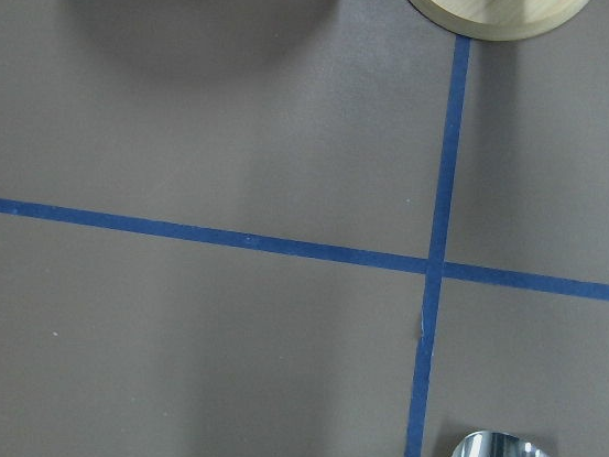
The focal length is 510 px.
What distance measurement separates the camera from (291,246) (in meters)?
0.34

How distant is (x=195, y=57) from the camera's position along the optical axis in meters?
0.35

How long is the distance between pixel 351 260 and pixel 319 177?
59mm

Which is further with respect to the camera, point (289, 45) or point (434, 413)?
point (289, 45)

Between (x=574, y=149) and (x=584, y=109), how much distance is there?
0.03m

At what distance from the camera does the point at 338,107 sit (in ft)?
1.13

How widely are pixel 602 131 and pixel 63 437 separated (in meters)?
0.40

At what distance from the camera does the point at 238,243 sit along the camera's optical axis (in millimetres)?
339

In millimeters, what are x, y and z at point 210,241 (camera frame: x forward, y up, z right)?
(341, -9, -63)

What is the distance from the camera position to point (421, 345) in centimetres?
32.5

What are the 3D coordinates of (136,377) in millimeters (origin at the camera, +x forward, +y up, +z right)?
(335, -97, -110)

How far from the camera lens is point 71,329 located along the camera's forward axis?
13.44 inches

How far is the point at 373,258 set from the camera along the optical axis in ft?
1.09

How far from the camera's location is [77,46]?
0.36 m

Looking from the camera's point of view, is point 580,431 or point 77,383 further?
point 77,383

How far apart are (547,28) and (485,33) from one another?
0.138ft

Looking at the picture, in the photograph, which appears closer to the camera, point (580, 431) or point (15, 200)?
point (580, 431)

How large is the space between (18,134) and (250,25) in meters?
0.18

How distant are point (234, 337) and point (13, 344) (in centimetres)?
14.9

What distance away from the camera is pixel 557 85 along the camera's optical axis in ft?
1.10

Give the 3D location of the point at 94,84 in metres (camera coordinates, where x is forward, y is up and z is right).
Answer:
(0.358, 0.102, -0.149)
